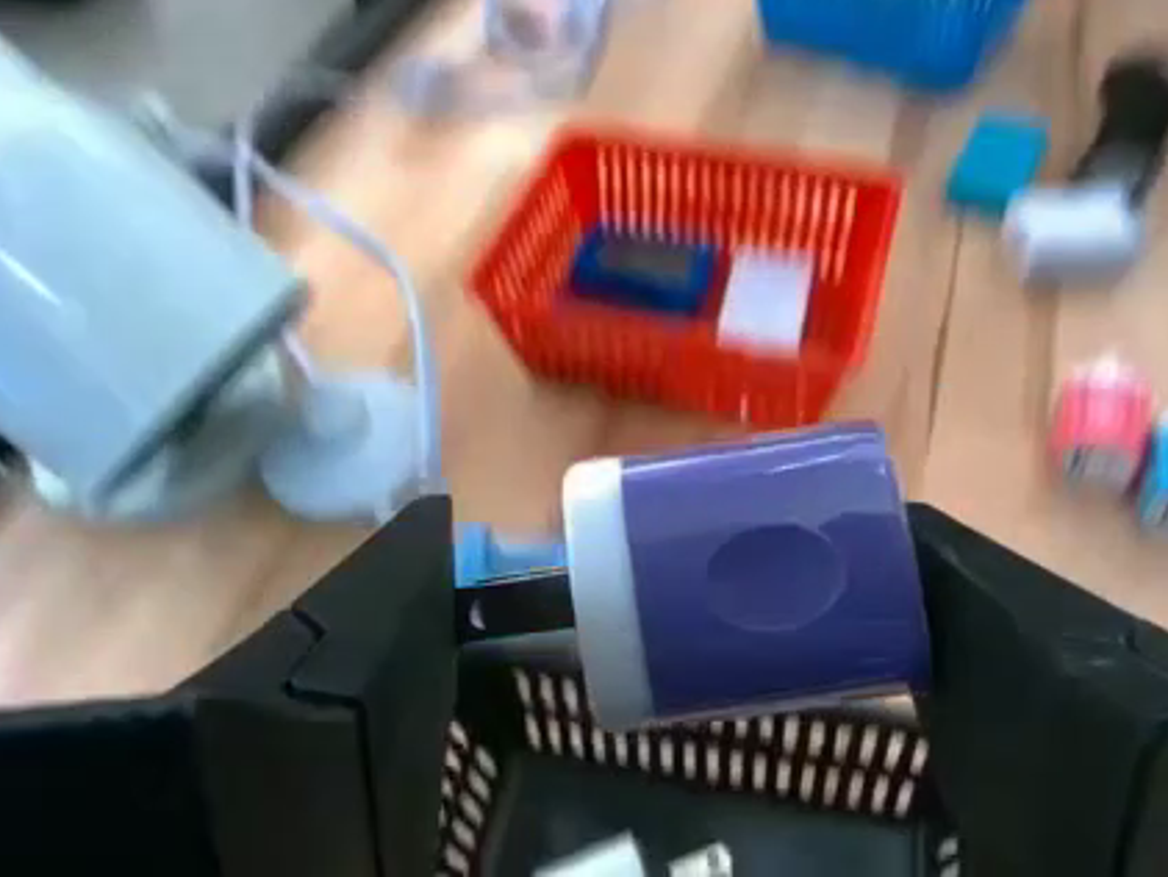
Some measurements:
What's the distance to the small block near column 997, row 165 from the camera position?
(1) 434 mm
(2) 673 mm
(1)
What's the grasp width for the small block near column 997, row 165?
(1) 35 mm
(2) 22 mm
(1)
